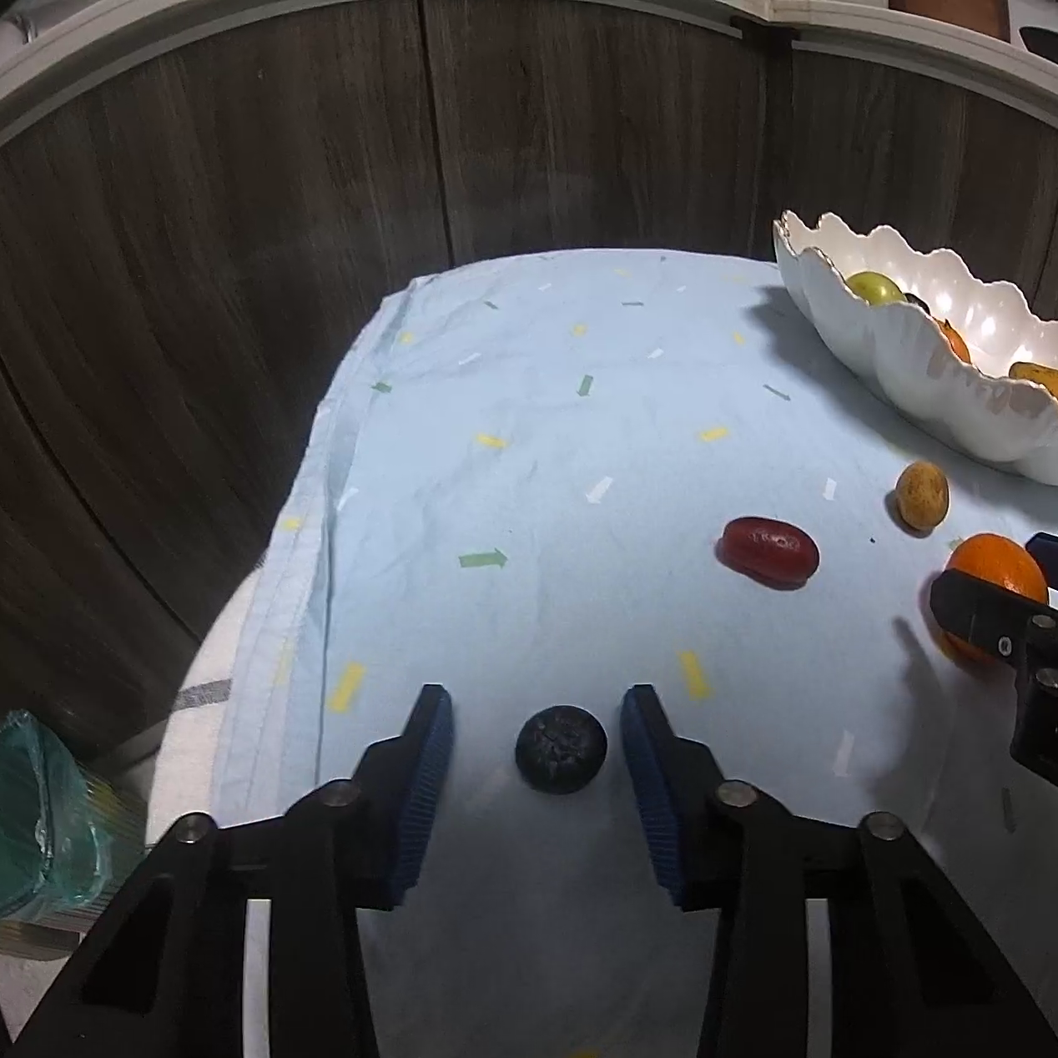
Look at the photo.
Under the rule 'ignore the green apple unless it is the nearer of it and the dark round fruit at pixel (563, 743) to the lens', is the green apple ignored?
yes

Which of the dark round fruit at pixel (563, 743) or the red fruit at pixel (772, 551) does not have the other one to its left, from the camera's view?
the dark round fruit

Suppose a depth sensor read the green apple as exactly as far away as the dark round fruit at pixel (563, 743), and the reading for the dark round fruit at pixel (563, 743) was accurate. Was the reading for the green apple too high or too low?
too low

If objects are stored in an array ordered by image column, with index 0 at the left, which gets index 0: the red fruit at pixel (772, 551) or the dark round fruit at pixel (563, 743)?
the dark round fruit

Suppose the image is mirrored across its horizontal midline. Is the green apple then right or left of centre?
right

